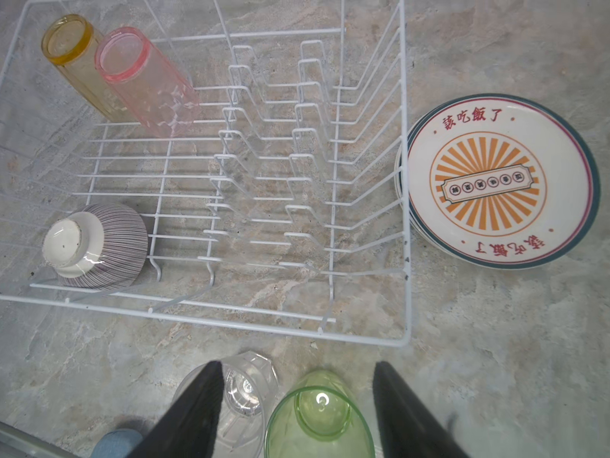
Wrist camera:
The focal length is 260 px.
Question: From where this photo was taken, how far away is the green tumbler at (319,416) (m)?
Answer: 0.200 metres

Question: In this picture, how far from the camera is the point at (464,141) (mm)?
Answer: 291 millimetres

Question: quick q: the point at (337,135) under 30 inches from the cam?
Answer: Yes

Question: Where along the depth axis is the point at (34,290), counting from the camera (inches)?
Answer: 13.8 inches

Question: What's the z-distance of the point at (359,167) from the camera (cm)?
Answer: 33.2 centimetres

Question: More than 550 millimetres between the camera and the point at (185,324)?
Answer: No

